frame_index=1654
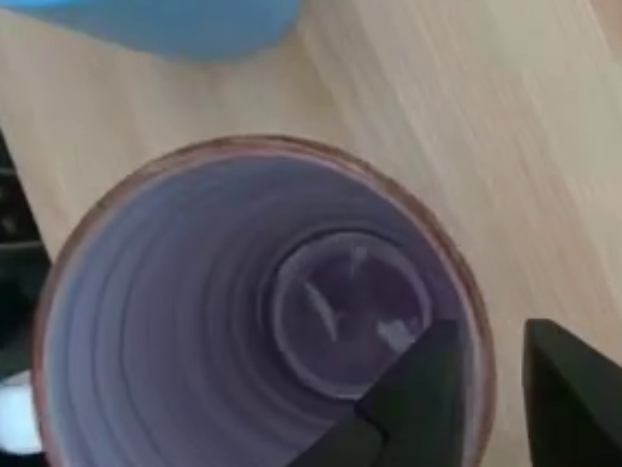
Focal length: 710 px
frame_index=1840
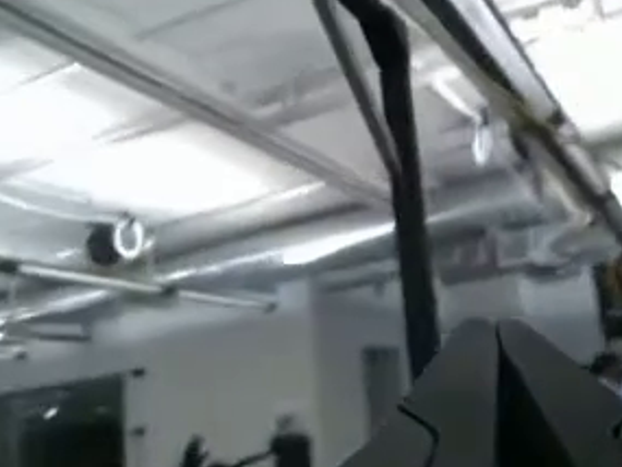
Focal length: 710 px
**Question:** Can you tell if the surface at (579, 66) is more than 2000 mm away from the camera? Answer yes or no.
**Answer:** yes

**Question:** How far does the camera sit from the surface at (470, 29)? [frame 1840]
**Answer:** About 1948 mm from the camera.

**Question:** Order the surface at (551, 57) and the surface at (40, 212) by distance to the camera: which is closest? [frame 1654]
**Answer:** It looks like the surface at (551, 57) is nearer.

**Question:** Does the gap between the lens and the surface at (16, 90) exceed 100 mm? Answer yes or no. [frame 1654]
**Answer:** yes

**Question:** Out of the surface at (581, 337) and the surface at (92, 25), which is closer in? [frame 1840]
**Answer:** The surface at (92, 25).

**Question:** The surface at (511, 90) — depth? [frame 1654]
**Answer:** It's roughly 220 mm from the lens.

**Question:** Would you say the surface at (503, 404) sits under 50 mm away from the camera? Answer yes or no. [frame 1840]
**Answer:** no

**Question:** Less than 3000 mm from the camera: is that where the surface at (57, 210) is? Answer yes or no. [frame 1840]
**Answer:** no

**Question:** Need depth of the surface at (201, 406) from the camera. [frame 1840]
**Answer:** About 5602 mm from the camera.

